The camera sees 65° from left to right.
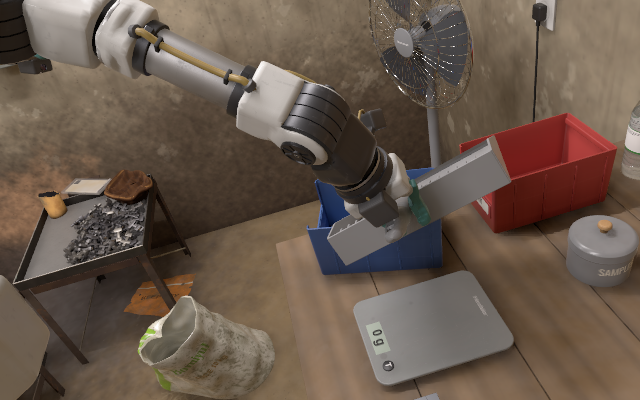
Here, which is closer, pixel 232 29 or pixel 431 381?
pixel 431 381

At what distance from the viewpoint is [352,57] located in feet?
6.968

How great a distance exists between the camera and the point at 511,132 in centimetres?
100.4

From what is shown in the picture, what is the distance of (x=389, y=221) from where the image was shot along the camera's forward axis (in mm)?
542

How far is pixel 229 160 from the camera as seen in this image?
228.6 centimetres

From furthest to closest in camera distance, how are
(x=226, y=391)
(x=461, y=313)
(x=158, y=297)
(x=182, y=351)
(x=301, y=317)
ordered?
(x=158, y=297)
(x=226, y=391)
(x=182, y=351)
(x=301, y=317)
(x=461, y=313)

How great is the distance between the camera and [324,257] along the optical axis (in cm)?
93.0

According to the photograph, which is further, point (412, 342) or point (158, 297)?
point (158, 297)

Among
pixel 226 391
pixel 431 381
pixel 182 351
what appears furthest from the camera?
pixel 226 391

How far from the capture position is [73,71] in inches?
75.78

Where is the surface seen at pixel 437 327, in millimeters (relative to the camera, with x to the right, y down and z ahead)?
(188, 204, 800)

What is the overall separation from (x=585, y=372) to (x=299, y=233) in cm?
170.5

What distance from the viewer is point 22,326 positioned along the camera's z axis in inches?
17.15

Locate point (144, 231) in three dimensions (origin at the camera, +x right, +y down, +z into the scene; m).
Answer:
(-0.623, 0.112, 1.772)

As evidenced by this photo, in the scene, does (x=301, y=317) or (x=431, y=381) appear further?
(x=301, y=317)

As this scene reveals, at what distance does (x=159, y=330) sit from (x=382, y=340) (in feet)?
3.372

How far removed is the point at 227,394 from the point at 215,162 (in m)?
1.027

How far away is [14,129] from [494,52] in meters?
1.849

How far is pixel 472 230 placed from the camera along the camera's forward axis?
0.978 m

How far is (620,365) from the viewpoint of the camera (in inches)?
27.94

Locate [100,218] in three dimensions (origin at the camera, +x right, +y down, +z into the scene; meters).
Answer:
(-0.844, 0.071, 1.917)

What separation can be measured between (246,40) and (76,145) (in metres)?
0.842

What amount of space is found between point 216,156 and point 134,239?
623 mm
